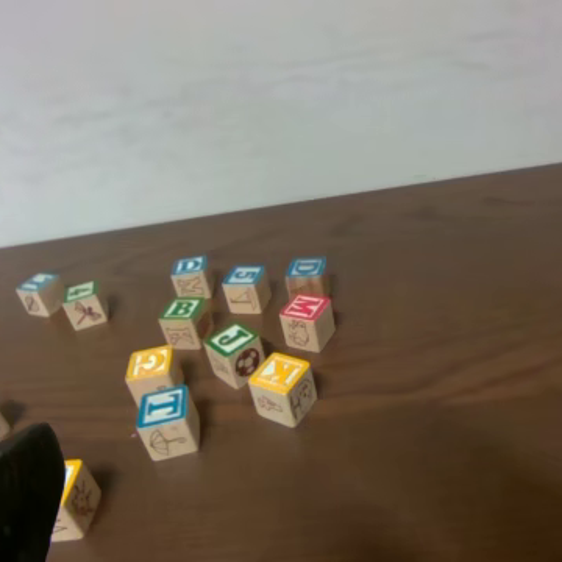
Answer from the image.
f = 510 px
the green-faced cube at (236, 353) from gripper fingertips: 25.7 cm
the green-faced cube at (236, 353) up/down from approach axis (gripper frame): down by 11.9 cm
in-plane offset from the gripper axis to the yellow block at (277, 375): left by 2.1 cm, down by 11.5 cm
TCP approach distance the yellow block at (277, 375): 19.1 cm
